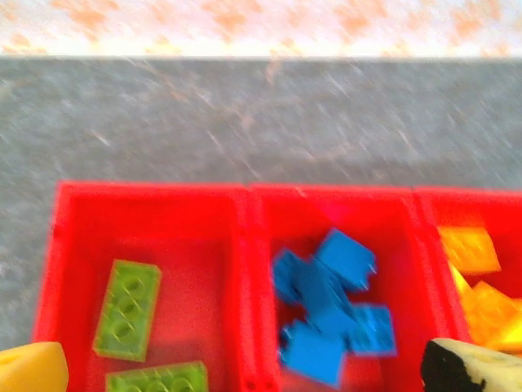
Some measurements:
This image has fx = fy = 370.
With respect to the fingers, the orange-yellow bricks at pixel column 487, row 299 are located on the right.
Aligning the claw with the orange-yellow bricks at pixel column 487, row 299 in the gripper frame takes 0.188m right and 0.099m down.
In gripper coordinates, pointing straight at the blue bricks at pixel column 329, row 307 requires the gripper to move down.
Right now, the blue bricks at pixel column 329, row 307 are 0.151m from the gripper tips.
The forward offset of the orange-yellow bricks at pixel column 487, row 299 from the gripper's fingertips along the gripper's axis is 0.157m.
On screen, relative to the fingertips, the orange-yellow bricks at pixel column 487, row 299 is higher.
